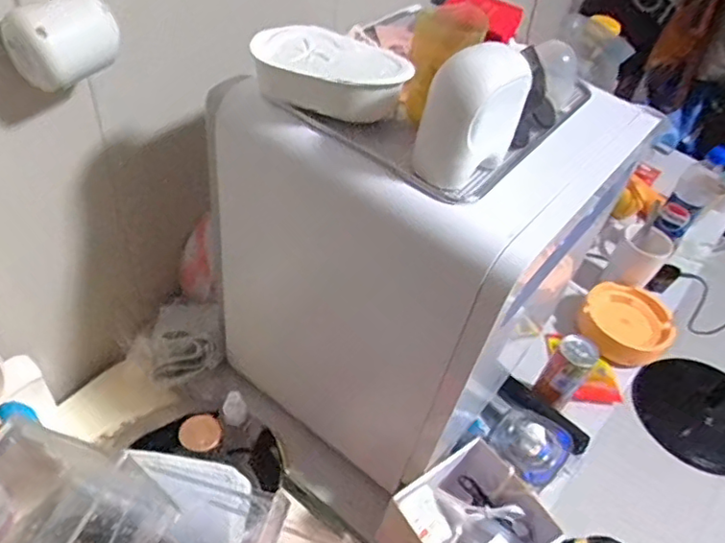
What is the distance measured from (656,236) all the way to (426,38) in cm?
65.9

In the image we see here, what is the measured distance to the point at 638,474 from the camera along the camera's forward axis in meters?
1.679

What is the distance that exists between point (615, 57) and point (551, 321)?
2.029 feet

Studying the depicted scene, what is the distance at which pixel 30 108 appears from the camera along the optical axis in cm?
57.4

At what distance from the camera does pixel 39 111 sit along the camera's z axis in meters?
0.582

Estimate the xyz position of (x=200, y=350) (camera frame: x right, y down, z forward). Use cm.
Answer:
(-21.1, 10.3, 77.3)

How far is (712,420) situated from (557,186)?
1.267 meters

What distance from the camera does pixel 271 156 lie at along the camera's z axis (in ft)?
1.771

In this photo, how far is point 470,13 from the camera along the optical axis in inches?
21.37

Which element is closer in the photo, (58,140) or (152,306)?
(58,140)

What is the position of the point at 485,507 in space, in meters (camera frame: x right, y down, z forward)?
(0.137, 0.264, 0.671)

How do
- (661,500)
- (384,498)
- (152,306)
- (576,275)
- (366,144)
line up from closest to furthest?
(366,144), (384,498), (152,306), (576,275), (661,500)

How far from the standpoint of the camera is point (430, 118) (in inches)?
17.68

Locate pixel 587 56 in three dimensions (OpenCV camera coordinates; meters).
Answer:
(0.481, -0.461, 1.321)

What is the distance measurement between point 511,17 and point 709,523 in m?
1.615

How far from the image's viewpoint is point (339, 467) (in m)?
0.746

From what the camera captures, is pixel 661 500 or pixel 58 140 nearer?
pixel 58 140

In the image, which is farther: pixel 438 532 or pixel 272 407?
pixel 272 407

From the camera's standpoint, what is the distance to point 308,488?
74.5 cm

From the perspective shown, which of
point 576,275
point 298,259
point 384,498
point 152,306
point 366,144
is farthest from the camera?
point 576,275

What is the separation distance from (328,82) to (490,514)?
0.489m

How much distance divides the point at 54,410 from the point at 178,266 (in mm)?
251

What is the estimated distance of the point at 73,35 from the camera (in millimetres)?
507
